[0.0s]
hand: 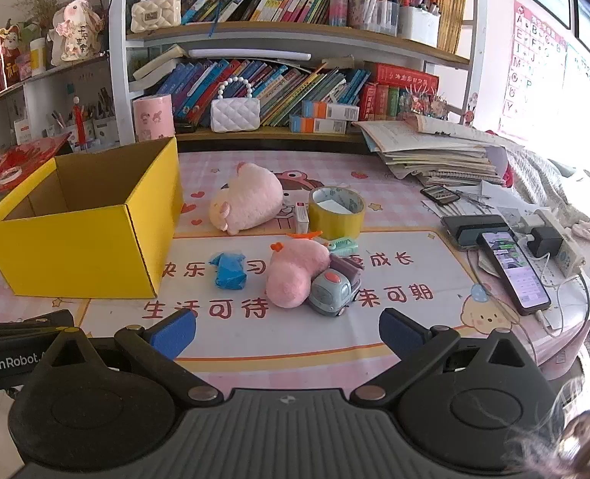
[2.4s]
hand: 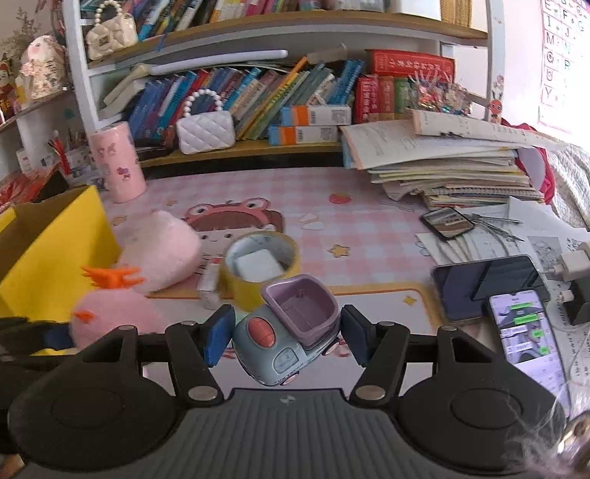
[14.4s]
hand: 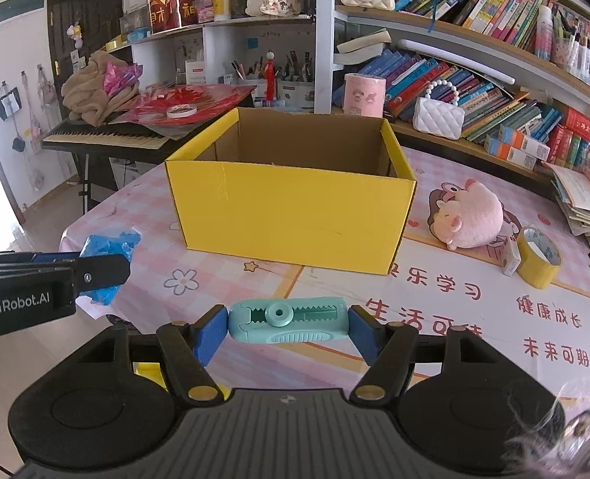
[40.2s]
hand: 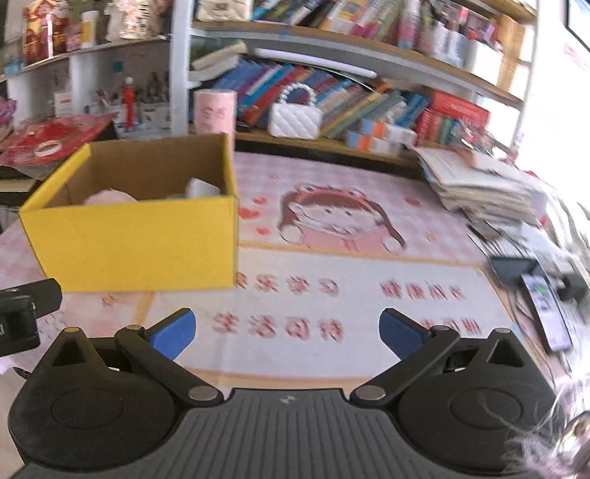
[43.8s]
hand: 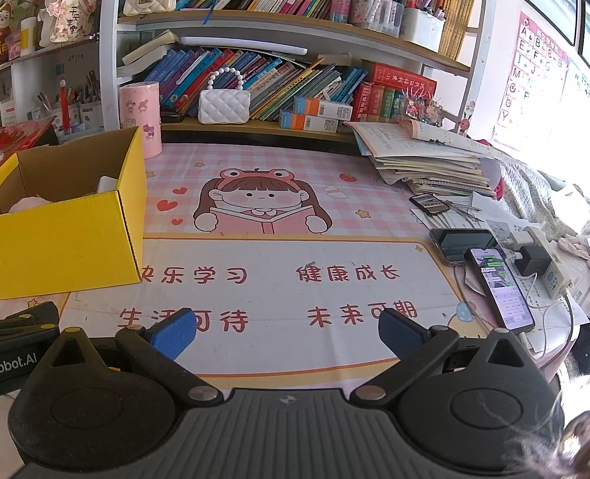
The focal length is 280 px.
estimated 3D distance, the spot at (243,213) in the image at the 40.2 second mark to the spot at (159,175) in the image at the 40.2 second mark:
15.4cm
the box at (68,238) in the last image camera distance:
21.4cm
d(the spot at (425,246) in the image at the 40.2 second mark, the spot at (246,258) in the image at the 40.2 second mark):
30.0cm
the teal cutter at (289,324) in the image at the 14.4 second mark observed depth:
12.7cm
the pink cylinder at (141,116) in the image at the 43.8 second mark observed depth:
47.5cm
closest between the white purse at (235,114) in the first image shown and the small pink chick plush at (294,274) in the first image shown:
The small pink chick plush
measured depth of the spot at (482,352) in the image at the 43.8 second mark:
6.5cm
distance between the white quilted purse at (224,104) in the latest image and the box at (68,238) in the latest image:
51.5cm
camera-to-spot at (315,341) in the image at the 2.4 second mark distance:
11.8cm
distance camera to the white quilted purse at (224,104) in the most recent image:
61.3cm
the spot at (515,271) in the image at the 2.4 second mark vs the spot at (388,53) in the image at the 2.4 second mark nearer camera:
The spot at (515,271) in the image at the 2.4 second mark
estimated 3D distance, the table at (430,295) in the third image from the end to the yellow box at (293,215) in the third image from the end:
17.4cm
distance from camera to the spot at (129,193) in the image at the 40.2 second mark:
42.0cm
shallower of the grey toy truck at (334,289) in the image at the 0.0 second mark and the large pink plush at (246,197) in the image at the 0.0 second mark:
The grey toy truck
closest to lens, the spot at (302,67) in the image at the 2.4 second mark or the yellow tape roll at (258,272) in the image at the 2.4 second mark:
The yellow tape roll at (258,272) in the image at the 2.4 second mark
